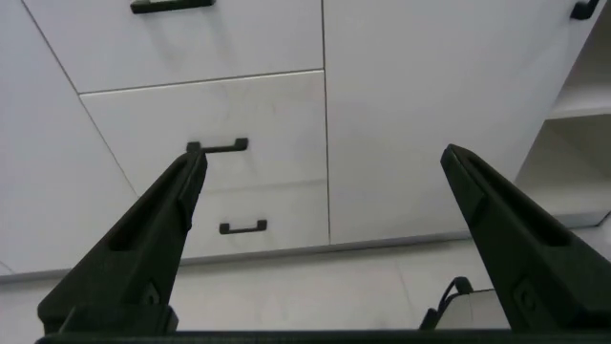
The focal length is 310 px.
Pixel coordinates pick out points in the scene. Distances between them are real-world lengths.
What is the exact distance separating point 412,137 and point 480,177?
46.8 cm

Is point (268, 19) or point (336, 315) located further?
point (336, 315)

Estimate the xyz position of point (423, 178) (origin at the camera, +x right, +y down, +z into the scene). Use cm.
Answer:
(24.0, 0.3, 62.1)

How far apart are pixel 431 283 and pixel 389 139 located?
418 millimetres

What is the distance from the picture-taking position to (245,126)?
1.698 feet

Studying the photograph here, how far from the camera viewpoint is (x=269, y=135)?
0.53m

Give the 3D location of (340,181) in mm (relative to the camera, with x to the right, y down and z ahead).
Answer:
(72, 8, 609)

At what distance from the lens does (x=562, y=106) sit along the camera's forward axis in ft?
1.86

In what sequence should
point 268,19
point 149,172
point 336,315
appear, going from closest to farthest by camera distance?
1. point 268,19
2. point 149,172
3. point 336,315

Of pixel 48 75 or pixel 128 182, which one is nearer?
pixel 48 75

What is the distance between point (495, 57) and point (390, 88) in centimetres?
16.4

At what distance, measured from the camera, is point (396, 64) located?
468 millimetres

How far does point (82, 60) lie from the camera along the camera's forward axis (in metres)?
0.44

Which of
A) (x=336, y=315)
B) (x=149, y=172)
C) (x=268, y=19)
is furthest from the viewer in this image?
(x=336, y=315)

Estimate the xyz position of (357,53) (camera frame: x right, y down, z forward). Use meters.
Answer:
(0.079, -0.180, 0.453)

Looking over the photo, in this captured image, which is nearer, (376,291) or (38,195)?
(38,195)

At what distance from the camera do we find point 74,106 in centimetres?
48.2

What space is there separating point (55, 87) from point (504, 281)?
59.1cm

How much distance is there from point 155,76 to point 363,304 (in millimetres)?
639

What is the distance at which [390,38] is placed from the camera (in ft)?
1.45

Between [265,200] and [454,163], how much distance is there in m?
0.53

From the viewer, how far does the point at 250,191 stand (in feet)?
2.00

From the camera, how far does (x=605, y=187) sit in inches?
30.83
